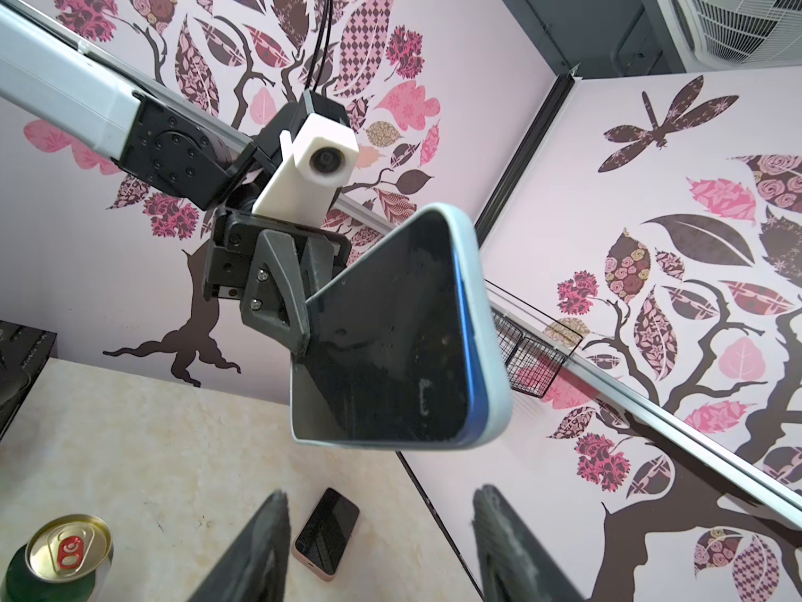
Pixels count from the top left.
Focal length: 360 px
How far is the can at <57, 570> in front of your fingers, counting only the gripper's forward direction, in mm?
91 millimetres
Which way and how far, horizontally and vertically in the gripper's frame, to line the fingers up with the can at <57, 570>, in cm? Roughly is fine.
24 centimetres to the left, 19 centimetres down
